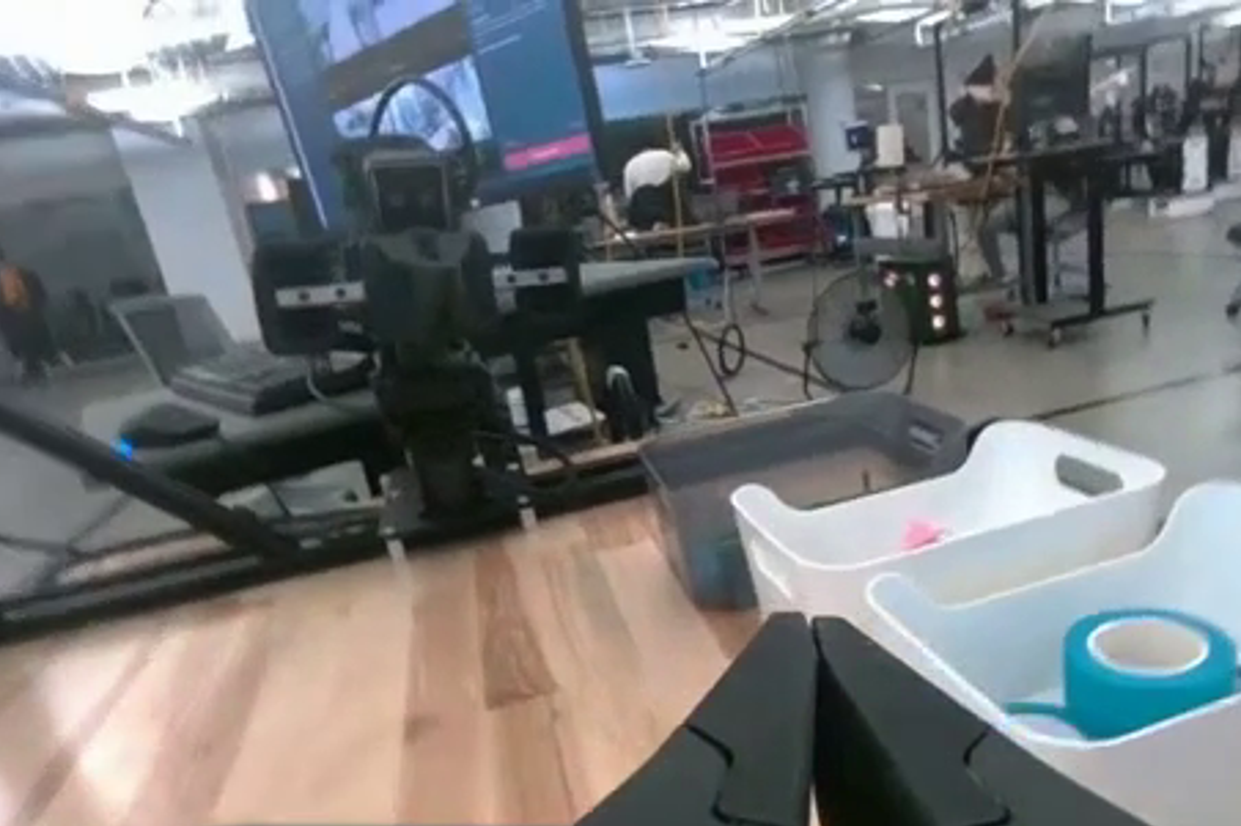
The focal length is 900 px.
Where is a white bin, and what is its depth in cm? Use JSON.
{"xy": [1050, 533], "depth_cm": 40.4}
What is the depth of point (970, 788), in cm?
6.3
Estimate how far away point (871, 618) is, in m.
0.36
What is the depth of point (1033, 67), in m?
4.41
